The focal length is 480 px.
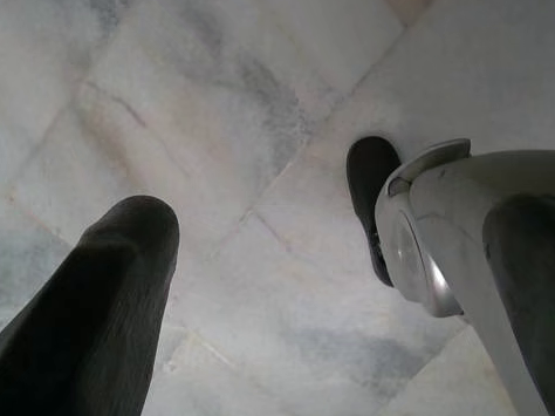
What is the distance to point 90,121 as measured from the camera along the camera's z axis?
58.8 centimetres

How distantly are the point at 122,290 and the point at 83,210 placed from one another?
1.910 feet

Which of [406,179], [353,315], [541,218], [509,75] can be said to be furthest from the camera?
[353,315]

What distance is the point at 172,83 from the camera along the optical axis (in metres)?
0.57

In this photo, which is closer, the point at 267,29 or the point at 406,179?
the point at 406,179

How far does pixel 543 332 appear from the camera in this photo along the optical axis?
0.258 feet

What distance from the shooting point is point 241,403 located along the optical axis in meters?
0.64

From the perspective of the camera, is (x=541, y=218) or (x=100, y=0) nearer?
(x=541, y=218)

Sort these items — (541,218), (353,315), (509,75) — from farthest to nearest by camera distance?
(353,315), (509,75), (541,218)

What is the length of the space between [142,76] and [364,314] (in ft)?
1.30

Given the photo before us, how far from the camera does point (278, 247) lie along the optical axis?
594mm

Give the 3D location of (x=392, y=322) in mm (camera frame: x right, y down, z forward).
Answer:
(145, 144, 595)

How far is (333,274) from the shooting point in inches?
23.33

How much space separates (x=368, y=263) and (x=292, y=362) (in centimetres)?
16.4

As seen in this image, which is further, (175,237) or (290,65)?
(290,65)

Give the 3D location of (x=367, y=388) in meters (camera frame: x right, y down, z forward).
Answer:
(0.116, 0.232, 0.614)

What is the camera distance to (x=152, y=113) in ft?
1.90

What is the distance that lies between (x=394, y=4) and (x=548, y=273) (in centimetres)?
51.8

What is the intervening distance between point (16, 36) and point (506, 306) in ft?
2.10

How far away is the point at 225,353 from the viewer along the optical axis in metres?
0.63

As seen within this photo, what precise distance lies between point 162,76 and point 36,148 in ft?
0.60

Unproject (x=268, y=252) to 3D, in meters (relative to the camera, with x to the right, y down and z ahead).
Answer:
(-0.010, 0.055, 0.596)

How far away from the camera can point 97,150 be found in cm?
59.4
